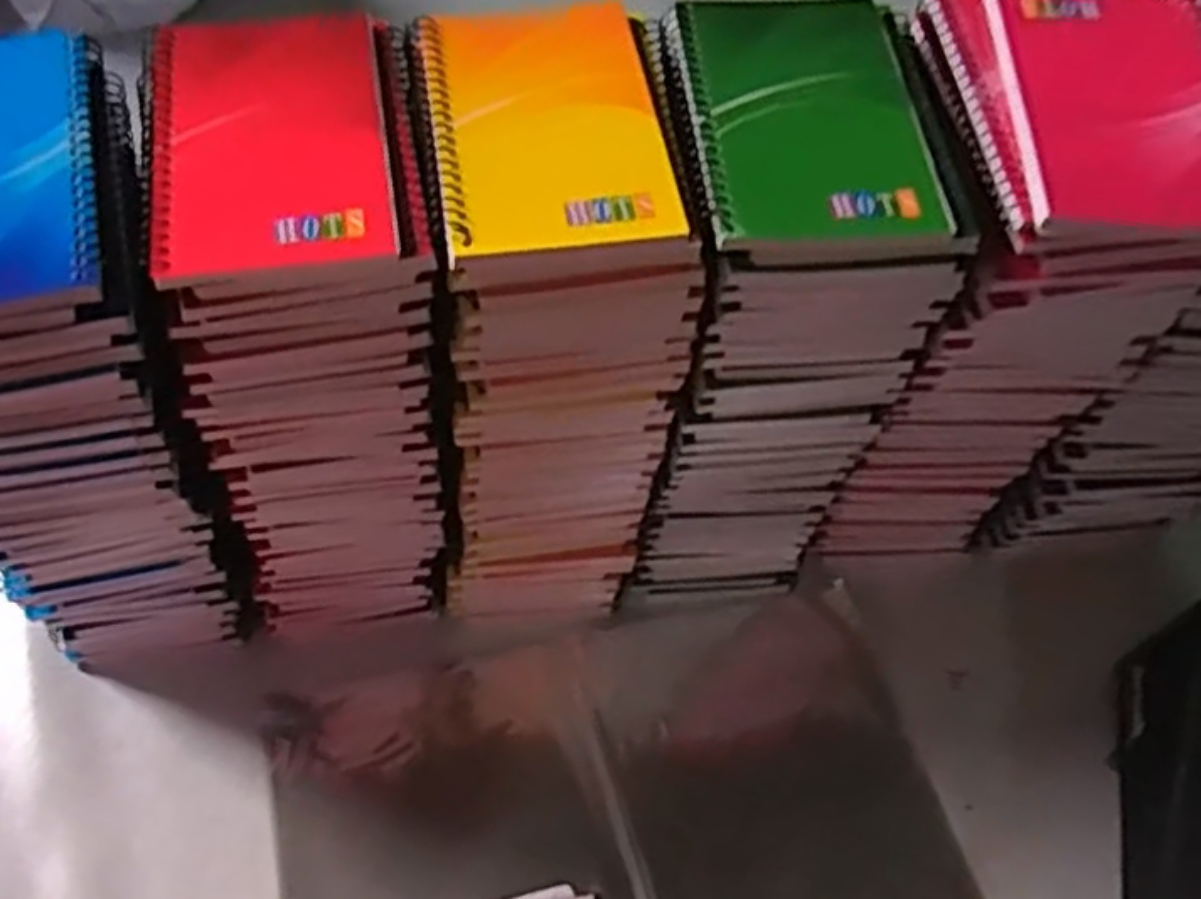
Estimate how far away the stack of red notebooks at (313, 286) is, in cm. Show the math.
Opposite edges: (275, 17), (325, 630)
Real size ~ 28.0 cm
Apparent size = sqrt((325 - 275)**2 + (630 - 17)**2) = 615 px
Focal length ~ 1050 px
Distance from the camera = focal length * real size / apparent size = 1050 * 28.0 / 615 = 47.8 cm
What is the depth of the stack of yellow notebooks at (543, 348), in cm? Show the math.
Opposite edges: (550, 7), (585, 618)
Real size ~ 28.1 cm
Apparent size = sqrt((585 - 550)**2 + (618 - 7)**2) = 612 px
Distance from the camera = focal length * real size / apparent size = 1050 * 28.1 / 612 = 48.2 cm
